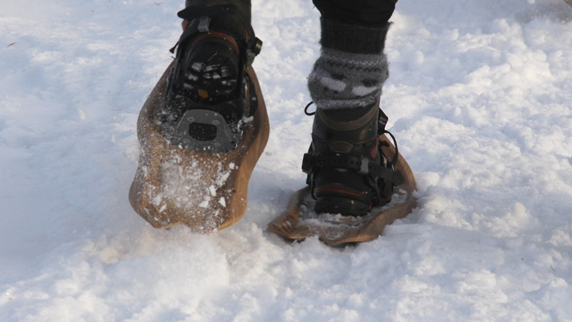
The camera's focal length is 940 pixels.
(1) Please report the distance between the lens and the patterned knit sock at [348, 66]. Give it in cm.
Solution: Approximately 143.9 cm.
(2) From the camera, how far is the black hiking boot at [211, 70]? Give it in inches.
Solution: Approximately 53.2 in.
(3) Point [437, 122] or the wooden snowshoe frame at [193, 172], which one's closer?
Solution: The wooden snowshoe frame at [193, 172].
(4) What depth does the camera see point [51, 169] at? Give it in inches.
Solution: Approximately 64.9 in.
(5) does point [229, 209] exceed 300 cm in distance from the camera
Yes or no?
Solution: No.
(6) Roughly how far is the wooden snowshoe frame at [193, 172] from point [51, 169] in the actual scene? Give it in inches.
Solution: Approximately 14.0 in.
